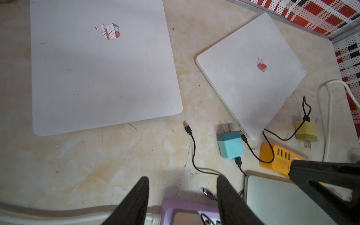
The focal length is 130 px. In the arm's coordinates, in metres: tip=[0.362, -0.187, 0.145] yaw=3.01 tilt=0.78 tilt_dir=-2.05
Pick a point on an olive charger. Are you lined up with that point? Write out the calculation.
Olive charger: pixel (305, 132)
Going straight down, the gripper lands at: (157, 162)
Offset right in the image ≈ 0.356 m
Offset up in the image ≈ 0.052 m
Image right, in the arm's axes = (cos(yaw), sin(yaw)) = (cos(3.01), sin(3.01)) = (-0.991, 0.131)
Image up, in the arm's axes = (-sin(yaw), cos(yaw)) = (-0.131, -0.991)
Move = offset right * image right + offset up * image up = 0.356 * (-0.991, 0.131) + 0.052 * (-0.131, -0.991) = (-0.360, -0.005) m
Target = tip + move = (0.362, -0.187) + (-0.360, -0.005) = (0.002, -0.192) m
Length of the move = sqrt((-0.360)^2 + (-0.005)^2) = 0.360 m
Lined up (within 0.02 m)? 0.360 >= 0.02, so no
